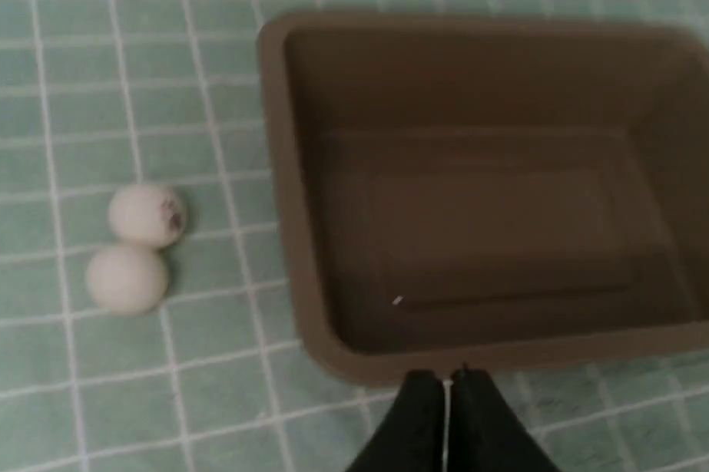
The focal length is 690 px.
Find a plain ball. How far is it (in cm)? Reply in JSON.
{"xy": [125, 271], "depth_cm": 36.0}
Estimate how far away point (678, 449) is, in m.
0.421
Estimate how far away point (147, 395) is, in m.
0.365
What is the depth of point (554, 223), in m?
0.476
